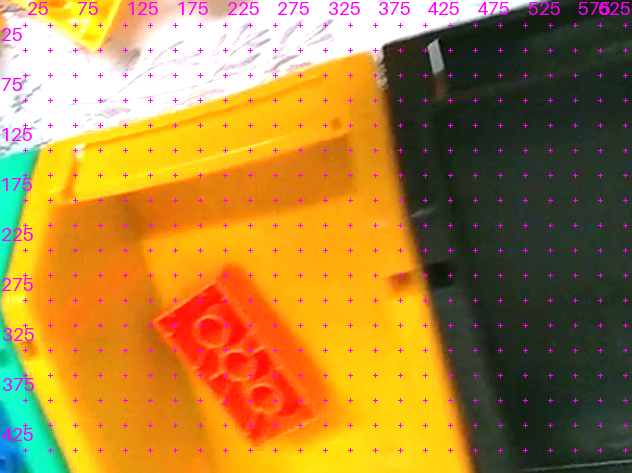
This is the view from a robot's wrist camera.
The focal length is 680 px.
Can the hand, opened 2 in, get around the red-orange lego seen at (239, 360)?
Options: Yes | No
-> Yes
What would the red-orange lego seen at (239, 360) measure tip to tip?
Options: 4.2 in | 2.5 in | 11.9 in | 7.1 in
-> 2.5 in
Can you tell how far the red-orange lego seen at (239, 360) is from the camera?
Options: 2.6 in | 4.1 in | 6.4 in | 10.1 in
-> 10.1 in
